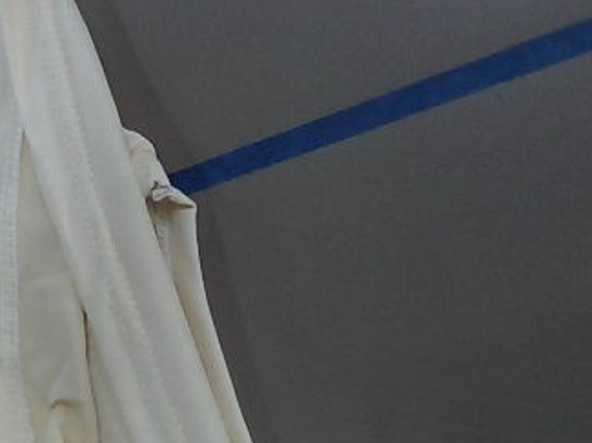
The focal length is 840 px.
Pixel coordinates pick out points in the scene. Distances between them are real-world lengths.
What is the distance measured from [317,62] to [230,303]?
0.290 feet

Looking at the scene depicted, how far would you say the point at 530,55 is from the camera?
279 mm

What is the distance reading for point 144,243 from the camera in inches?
11.15

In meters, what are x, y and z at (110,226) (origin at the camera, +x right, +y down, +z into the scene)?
(-0.064, 0.002, 0.284)

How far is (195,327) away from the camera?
0.288m

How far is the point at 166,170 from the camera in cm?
30.5

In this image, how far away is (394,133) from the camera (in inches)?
11.29

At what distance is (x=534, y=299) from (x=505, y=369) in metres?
0.023

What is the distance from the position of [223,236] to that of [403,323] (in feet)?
0.226

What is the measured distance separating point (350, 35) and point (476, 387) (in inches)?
4.89

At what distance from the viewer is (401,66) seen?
290 millimetres

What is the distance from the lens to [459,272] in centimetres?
27.4

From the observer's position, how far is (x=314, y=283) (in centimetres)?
28.6

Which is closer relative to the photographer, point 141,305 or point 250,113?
point 141,305

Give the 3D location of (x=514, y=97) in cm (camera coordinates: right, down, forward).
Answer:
(6.8, -3.9, 27.9)

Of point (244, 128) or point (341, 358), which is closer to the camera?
point (341, 358)

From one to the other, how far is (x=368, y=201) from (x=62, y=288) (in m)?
0.110

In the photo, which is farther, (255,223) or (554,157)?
(255,223)

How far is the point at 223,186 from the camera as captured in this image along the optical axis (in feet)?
0.979

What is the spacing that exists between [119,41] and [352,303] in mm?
134

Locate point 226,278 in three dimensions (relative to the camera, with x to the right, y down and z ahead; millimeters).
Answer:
(-24, 20, 293)
